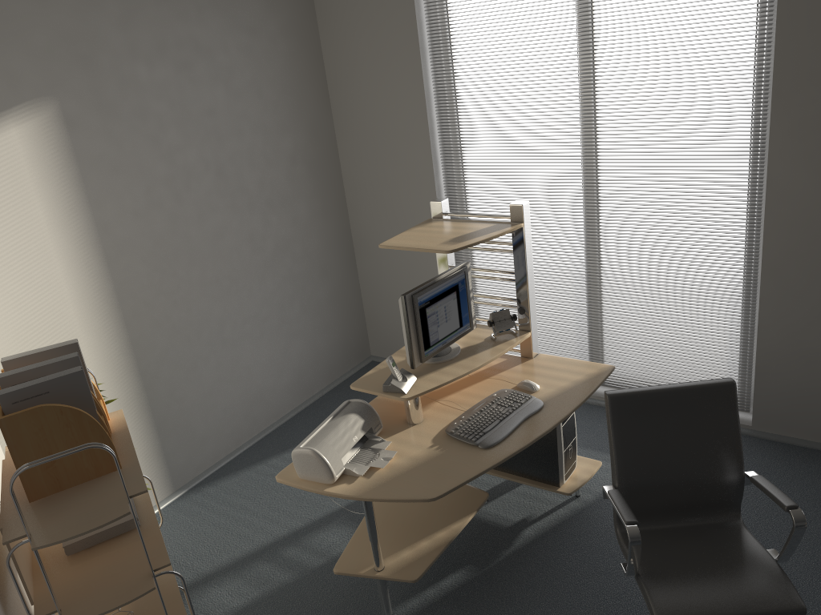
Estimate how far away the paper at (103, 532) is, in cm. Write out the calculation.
Opposite edges: (64, 551), (134, 520)
Physical size ~ 23.9 cm
Apparent size = sqrt((134 - 64)**2 + (551 - 520)**2) = 77 px
Focal length ~ 710 px
Distance = focal length * physical size / apparent size = 710 * 23.9 / 77 = 220.4 cm
